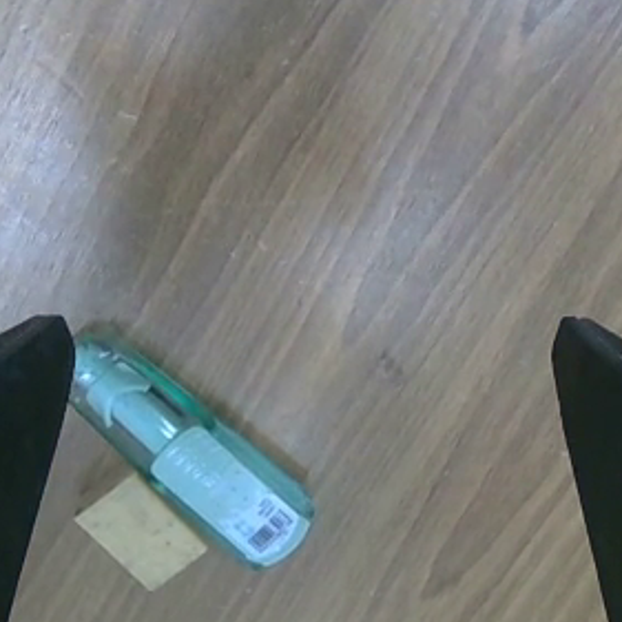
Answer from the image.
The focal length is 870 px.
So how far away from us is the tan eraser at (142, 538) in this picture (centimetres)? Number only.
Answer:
24.1
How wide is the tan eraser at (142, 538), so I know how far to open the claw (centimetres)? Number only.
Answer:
2.1
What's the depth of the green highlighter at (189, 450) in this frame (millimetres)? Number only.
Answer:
235
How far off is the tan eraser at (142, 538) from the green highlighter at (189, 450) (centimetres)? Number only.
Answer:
3.0
